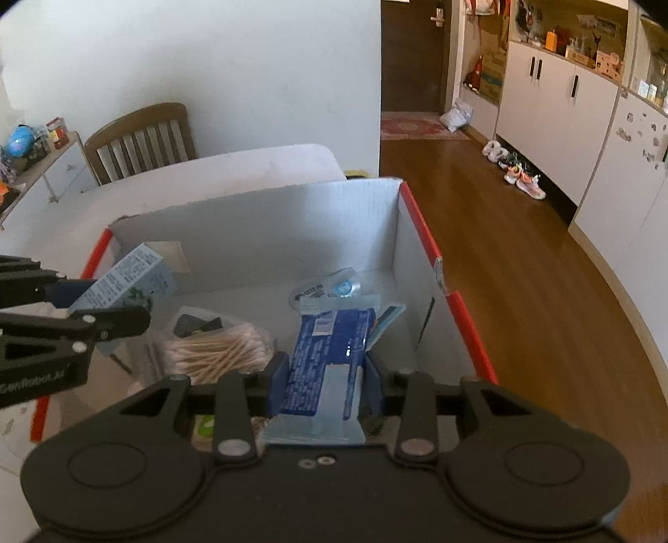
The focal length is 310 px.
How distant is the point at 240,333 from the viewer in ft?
0.719

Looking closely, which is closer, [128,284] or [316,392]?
[316,392]

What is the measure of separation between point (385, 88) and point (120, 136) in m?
2.269

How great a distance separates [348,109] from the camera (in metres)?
1.085

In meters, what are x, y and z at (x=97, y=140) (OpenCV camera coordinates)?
(-0.872, -0.549, 0.836)

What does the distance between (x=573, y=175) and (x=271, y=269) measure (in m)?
1.878

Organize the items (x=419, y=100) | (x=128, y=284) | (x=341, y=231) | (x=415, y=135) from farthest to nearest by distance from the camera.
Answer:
(x=419, y=100) → (x=415, y=135) → (x=341, y=231) → (x=128, y=284)

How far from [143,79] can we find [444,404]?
1.309 meters

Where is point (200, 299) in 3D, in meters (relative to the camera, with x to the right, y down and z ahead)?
(-0.133, 0.014, 0.305)

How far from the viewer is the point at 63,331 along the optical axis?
0.099 metres

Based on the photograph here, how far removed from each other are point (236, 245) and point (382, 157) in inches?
77.12

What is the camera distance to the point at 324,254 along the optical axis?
29.7cm

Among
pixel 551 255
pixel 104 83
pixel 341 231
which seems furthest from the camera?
pixel 551 255

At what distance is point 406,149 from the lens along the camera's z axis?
2.076 meters

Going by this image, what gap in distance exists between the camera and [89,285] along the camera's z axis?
0.475 feet

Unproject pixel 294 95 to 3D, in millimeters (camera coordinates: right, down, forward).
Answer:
(-126, -718, 1009)

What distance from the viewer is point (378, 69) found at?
0.962m

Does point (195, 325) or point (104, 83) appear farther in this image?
point (104, 83)

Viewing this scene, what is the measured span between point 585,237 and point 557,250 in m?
0.243

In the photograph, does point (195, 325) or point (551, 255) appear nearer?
point (195, 325)

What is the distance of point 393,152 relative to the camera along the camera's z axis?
80.34 inches

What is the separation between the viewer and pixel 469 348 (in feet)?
0.492

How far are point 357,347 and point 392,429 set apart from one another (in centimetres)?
10.0
